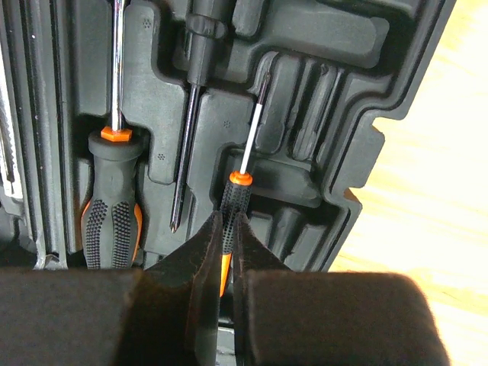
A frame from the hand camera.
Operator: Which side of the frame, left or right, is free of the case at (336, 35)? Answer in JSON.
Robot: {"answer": "left"}
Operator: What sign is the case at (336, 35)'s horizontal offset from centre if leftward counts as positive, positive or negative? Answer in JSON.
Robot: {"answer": "negative"}
